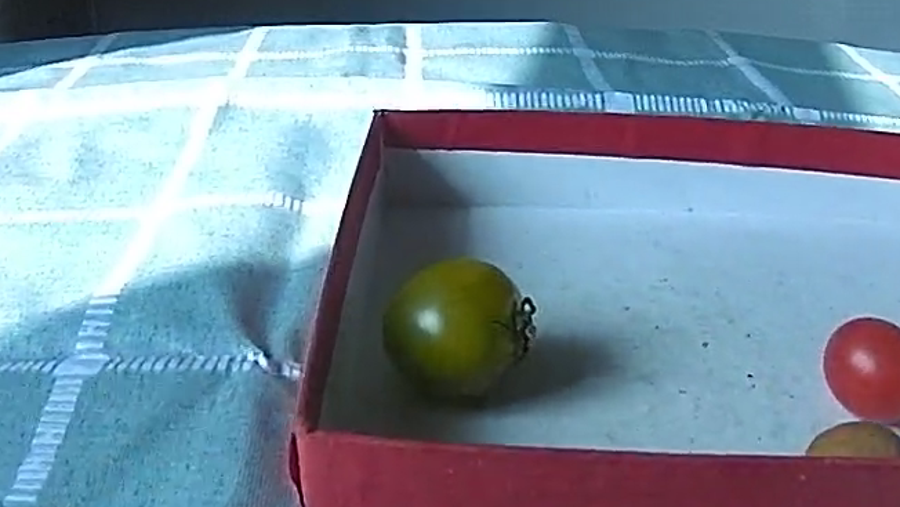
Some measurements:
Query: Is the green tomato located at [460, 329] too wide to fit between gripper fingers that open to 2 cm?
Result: yes
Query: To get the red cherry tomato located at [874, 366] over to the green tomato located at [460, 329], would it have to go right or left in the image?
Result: left
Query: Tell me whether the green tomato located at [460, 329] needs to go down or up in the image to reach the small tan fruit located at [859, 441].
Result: down
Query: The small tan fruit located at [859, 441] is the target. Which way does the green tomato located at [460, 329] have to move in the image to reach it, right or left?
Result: right
